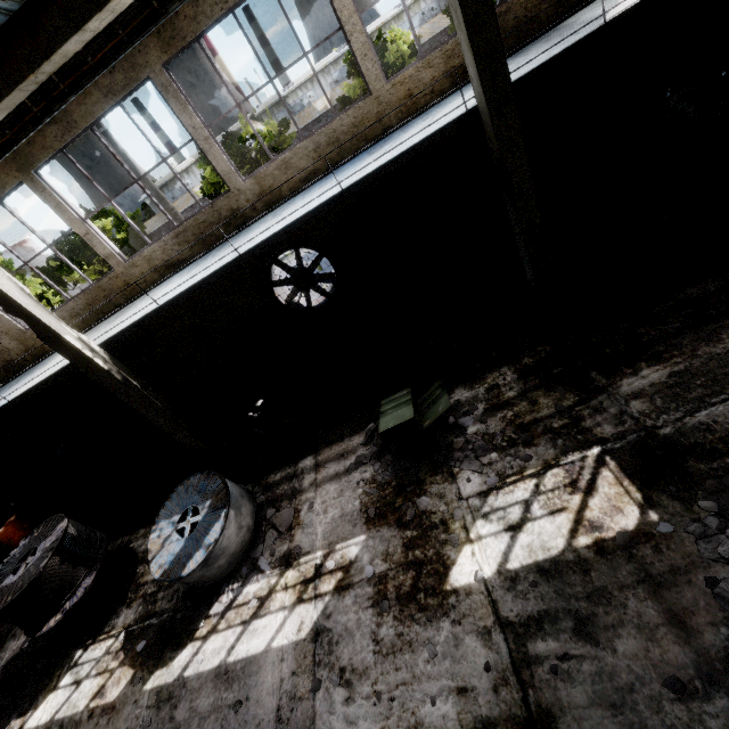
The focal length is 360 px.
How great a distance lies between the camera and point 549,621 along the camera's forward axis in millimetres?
4324

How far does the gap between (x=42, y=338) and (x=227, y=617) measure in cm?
694

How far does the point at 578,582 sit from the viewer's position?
175 inches

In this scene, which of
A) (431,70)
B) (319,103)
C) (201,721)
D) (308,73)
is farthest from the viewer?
(308,73)

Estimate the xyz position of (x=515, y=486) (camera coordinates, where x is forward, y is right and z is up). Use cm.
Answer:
(562, 233, -189)

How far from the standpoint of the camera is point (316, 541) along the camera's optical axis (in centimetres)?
673

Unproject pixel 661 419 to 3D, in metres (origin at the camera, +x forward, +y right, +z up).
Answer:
(5.26, 4.28, -0.80)

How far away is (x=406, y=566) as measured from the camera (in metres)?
5.60

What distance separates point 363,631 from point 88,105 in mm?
11664

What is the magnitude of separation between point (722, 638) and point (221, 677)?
6643 millimetres

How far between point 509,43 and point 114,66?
8566mm

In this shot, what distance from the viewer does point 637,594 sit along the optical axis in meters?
4.12

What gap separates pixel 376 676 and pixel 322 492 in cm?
321

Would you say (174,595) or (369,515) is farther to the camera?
(174,595)

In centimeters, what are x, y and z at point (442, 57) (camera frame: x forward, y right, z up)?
(813, 174, 685)

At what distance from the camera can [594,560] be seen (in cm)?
452

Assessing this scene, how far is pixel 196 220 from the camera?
9.63m

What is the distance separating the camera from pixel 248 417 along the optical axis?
35.3 feet

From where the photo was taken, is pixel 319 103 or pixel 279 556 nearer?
pixel 279 556

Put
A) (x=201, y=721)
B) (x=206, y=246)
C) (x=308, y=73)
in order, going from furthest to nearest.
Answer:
(x=308, y=73) → (x=206, y=246) → (x=201, y=721)

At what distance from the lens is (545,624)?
432 cm

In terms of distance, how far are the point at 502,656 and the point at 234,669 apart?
4250mm
